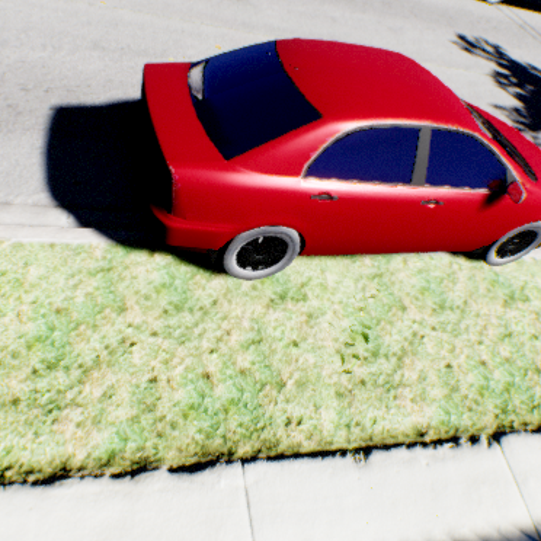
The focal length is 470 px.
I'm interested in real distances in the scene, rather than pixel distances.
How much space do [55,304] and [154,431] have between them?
4.19 feet

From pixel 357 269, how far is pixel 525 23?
10.6m

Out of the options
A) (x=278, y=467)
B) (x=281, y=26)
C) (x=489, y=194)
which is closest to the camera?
(x=278, y=467)

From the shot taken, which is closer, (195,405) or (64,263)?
(195,405)

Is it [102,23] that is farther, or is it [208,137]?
[102,23]

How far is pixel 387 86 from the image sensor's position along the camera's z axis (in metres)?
3.95

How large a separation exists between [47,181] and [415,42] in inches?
299

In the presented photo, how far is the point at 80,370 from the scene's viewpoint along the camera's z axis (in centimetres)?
338

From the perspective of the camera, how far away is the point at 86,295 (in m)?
3.74

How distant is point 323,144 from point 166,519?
111 inches

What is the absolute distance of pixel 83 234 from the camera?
408cm

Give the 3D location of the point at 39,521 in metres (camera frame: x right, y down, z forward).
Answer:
(-1.40, 1.51, 2.80)

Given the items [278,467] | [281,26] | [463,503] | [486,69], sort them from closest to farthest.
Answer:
[278,467] < [463,503] < [281,26] < [486,69]

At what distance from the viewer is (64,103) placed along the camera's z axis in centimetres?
518

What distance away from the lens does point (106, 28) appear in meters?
6.33

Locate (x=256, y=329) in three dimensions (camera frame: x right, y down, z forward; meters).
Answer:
(-0.13, 0.50, 4.03)

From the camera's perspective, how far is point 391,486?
3.57m

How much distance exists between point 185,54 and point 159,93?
123 inches

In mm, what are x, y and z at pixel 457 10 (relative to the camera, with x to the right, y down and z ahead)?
(4305, -6030, 10814)

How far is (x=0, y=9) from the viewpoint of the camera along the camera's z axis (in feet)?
19.4

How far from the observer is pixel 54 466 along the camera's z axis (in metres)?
2.98

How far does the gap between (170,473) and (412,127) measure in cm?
318

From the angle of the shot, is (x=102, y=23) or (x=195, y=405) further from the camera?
(x=102, y=23)
